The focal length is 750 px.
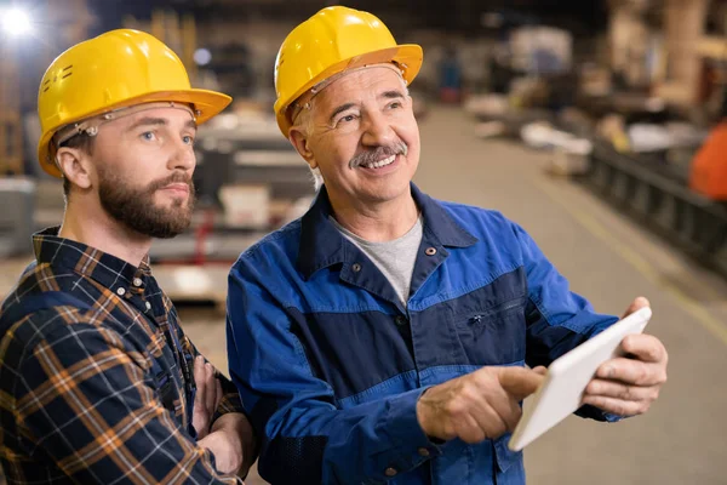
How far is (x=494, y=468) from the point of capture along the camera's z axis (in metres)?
2.00

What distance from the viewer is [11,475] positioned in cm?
166

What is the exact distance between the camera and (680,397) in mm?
5402

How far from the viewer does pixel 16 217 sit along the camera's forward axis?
7531 mm

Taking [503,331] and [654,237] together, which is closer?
[503,331]

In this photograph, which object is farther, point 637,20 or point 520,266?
point 637,20

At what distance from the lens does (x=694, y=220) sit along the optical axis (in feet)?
26.9

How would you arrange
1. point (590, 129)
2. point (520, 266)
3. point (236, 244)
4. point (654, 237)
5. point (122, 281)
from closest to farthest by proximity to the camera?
1. point (122, 281)
2. point (520, 266)
3. point (236, 244)
4. point (654, 237)
5. point (590, 129)

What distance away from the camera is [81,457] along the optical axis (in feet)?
5.02

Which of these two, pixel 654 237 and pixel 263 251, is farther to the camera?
pixel 654 237

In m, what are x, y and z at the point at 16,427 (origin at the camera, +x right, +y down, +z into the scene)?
(-0.73, 0.39, 1.57)

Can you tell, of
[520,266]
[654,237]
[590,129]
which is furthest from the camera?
[590,129]

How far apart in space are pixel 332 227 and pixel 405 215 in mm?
222

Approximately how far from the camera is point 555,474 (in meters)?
4.57

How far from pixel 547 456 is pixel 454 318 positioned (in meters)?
3.09

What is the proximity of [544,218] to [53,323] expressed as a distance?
9099 mm

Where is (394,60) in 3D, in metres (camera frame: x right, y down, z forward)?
(0.09, -0.55, 2.23)

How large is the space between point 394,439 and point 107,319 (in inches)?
27.8

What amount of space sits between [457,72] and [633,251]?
56.8ft

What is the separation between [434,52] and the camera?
85.0 ft

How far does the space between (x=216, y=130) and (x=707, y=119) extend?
8.01 m

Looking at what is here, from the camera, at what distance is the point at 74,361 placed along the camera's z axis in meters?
1.53

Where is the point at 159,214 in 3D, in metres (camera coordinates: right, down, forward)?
(-0.51, -0.07, 1.86)
